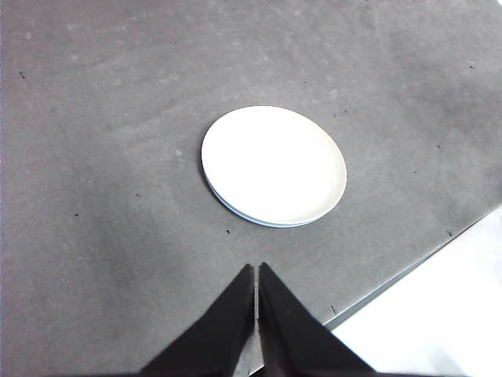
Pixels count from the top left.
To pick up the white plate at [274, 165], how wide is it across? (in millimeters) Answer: 208 millimeters
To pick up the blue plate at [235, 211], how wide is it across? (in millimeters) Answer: 208 millimeters
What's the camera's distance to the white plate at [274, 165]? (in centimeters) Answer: 50.9 centimeters
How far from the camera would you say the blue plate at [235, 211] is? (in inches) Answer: 18.3 inches
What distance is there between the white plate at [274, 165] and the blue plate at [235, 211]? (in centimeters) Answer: 9.4 centimeters
